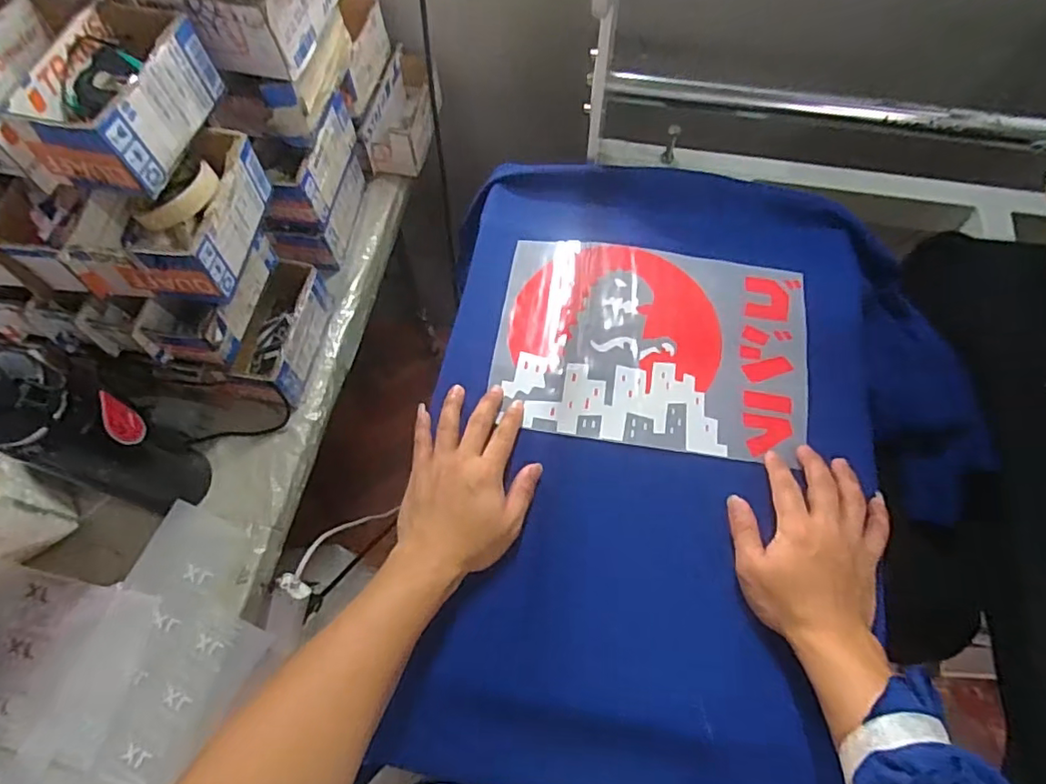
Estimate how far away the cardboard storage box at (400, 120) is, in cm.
82.5
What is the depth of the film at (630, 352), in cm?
57.2
